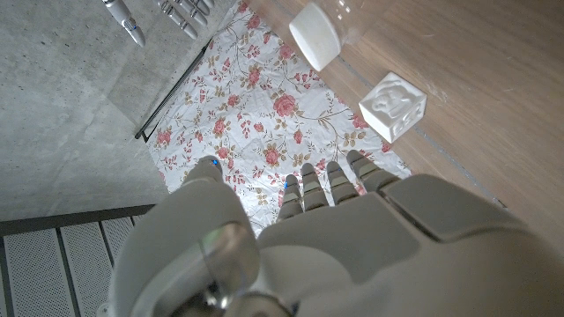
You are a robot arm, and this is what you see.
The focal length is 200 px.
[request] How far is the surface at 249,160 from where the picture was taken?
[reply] Approximately 762 mm.
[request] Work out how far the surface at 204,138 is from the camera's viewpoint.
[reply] Roughly 869 mm from the viewpoint.
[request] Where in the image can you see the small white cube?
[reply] 393,105
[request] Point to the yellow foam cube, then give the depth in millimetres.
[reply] I can't find the yellow foam cube in this picture.
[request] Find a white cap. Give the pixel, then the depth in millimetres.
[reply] 318,35, 125 mm
